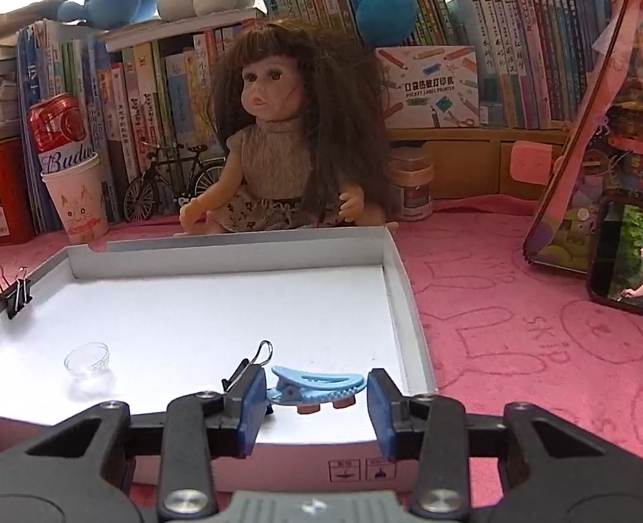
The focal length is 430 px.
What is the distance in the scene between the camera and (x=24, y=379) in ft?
0.774

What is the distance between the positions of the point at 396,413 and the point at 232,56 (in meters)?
0.394

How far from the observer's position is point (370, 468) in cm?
15.5

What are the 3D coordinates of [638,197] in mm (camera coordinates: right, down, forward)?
(252, -52, 279)

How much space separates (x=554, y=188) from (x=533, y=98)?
0.228m

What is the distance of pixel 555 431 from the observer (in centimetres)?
7.5

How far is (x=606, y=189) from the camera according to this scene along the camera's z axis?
0.291 m

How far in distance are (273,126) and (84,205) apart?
25.4 centimetres

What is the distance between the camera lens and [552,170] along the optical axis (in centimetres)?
33.9

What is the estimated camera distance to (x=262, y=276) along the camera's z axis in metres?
0.356

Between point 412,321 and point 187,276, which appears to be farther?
point 187,276

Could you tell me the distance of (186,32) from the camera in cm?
47.3

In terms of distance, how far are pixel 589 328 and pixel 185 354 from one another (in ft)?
0.884

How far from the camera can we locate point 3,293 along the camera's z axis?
28.0 cm

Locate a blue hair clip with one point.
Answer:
(318, 384)

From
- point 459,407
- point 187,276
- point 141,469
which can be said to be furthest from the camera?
point 187,276

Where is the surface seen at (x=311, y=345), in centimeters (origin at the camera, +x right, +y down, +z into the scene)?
(-0.6, 5.2, 26.7)

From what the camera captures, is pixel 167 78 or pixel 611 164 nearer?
pixel 611 164

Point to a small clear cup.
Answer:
[88,359]
